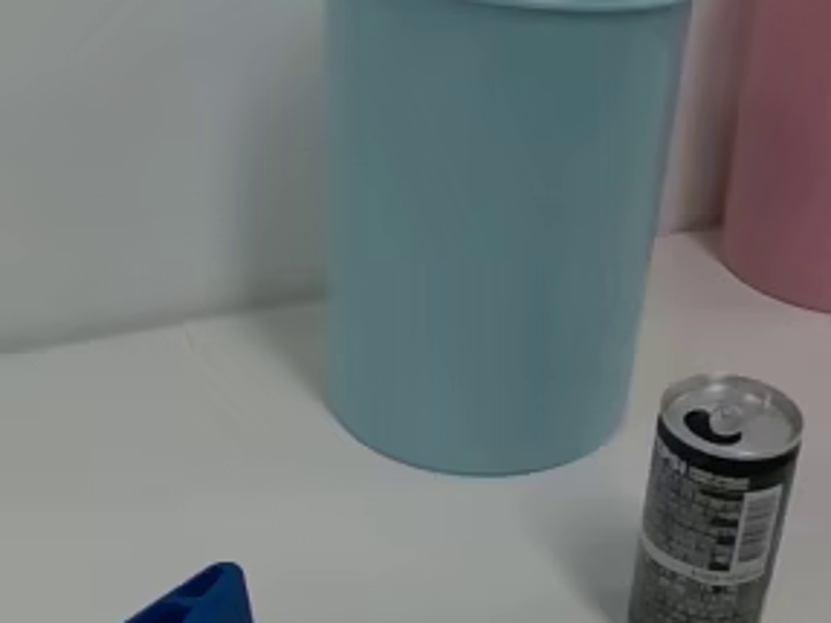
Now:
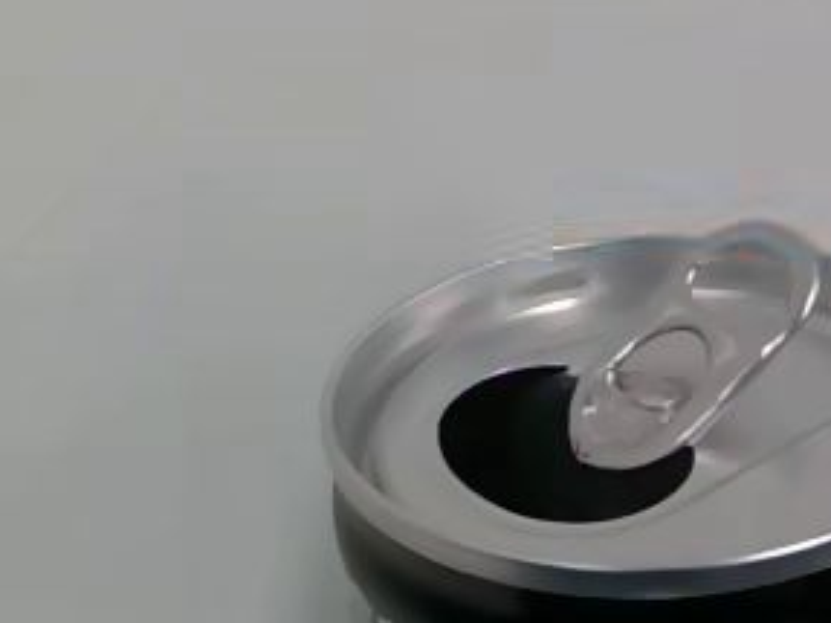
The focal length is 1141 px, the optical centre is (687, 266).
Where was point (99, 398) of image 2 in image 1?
[83, 47]
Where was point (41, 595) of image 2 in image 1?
[65, 184]
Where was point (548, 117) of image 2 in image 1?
out of view
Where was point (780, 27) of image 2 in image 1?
out of view
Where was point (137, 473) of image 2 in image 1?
[115, 100]
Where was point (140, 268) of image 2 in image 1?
out of view
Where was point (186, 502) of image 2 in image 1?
[150, 121]
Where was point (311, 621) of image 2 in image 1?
[246, 208]
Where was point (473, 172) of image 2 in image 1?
out of view
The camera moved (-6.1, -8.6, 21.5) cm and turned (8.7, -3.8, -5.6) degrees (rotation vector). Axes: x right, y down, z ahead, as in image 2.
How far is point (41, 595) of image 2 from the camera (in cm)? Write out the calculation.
In image 1: (65, 184)
Lens distortion: small
With the camera's turn undone = (65, 184) rotated by (-8.7, 3.8, 5.6) degrees = (164, 303)
Shift in y = 303 - 595 = -292 px
Pixels from centre = 303 - 266 = 37 px
Depth = (focal length · move down - pixels from centre · move ahead) / shift = (1141 · (-8.6) - 37 · 21.5) / (-292) = (-9812.6 - 795.5) / (-292) = -10608.1 / (-292) = 36.3 cm
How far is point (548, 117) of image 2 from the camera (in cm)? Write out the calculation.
In image 1: out of view, so can't triangulate
Depth by eye ≈ 38.7 cm
